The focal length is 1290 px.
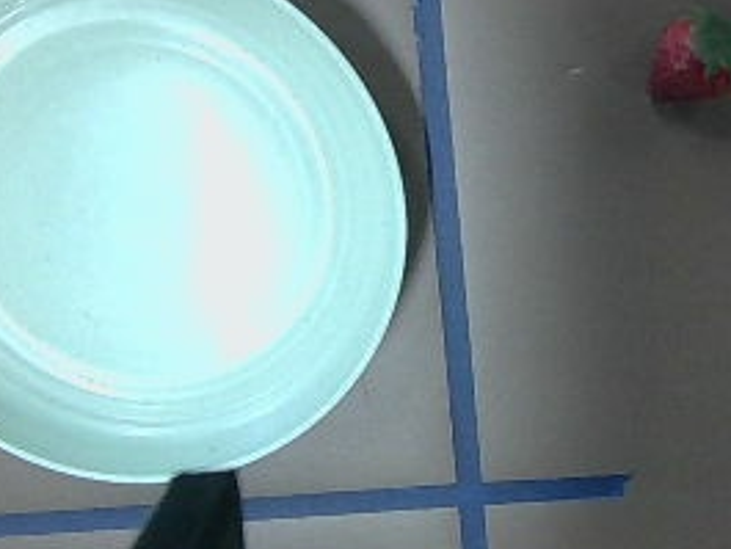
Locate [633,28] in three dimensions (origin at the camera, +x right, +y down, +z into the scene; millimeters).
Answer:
(93, -85, 439)

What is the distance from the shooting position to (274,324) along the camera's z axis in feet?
1.593

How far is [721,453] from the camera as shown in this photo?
48.9cm

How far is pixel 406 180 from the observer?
0.467 m

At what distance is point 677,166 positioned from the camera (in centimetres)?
45.3

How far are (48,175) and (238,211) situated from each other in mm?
68

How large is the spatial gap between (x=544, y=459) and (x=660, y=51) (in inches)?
6.44

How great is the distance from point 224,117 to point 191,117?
0.038ft

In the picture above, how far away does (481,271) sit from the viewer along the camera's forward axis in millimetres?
476

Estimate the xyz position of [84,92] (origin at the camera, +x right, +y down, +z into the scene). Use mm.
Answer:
(-98, -64, 467)

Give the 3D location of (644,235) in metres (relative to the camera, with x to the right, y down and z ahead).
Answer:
(0.101, -0.014, 0.464)

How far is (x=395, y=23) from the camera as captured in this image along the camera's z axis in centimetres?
44.9

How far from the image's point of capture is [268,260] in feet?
1.568

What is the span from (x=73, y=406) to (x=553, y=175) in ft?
0.648

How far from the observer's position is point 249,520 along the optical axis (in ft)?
1.709

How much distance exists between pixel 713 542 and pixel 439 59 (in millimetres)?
218

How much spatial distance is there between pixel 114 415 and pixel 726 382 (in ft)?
0.751

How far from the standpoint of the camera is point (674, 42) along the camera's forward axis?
437mm
